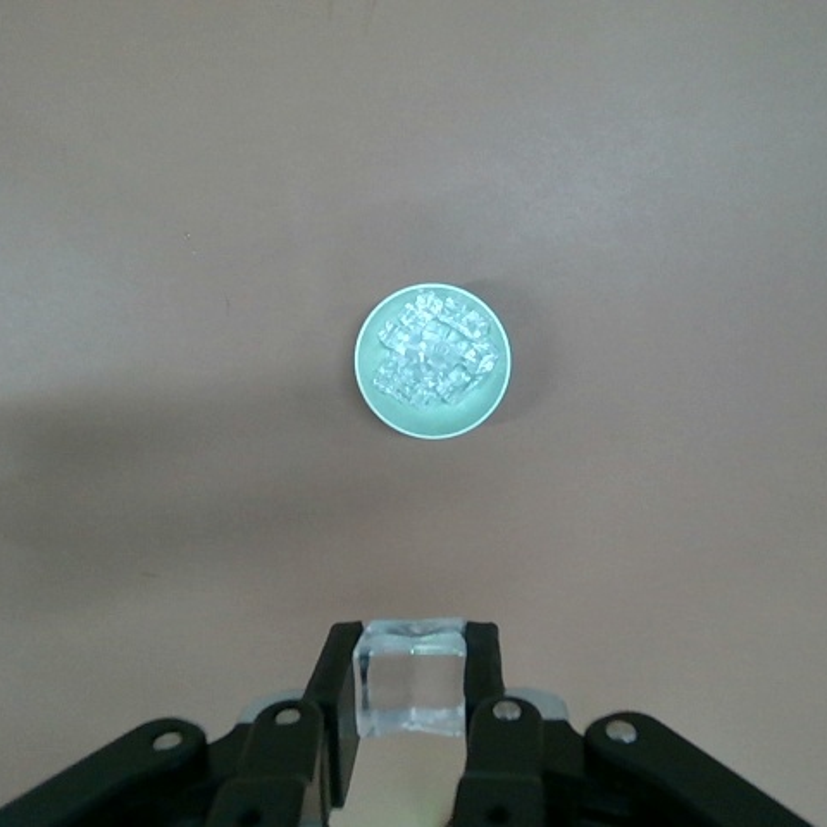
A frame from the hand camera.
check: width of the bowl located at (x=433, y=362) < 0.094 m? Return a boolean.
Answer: False
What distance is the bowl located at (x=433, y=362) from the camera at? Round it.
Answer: 59 cm.
